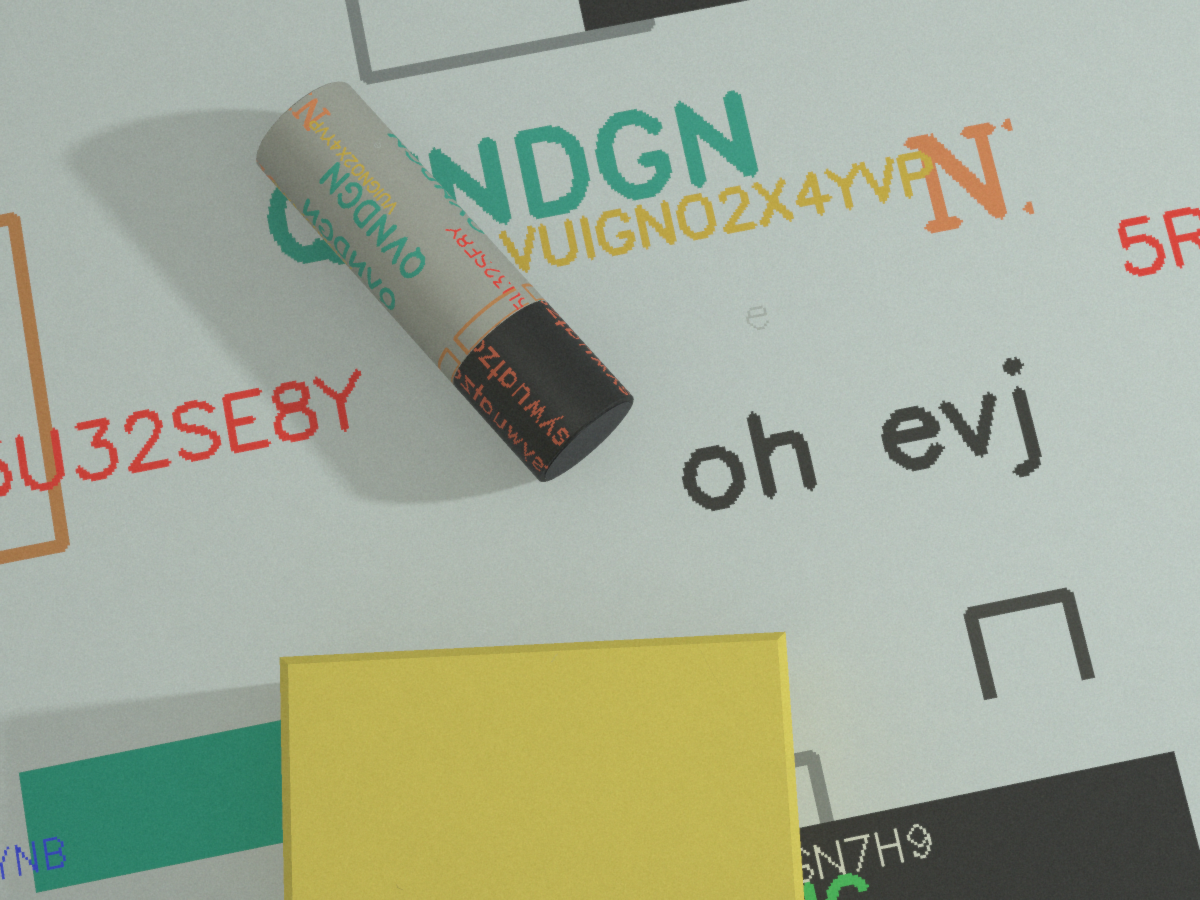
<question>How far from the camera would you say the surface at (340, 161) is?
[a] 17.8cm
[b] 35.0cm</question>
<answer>[b] 35.0cm</answer>
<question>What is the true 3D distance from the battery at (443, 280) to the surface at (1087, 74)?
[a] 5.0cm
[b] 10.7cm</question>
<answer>[b] 10.7cm</answer>
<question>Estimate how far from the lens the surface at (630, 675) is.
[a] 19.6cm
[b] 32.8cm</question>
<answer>[b] 32.8cm</answer>
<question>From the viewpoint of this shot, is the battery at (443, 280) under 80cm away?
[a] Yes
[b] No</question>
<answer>[a] Yes</answer>
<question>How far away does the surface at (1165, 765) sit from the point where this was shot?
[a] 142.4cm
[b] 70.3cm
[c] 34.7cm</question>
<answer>[c] 34.7cm</answer>
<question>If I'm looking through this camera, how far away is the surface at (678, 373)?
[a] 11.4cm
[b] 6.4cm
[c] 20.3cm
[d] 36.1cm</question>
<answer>[d] 36.1cm</answer>
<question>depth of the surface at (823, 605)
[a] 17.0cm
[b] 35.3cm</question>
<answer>[b] 35.3cm</answer>
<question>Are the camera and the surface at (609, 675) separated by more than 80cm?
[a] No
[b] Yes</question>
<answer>[a] No</answer>
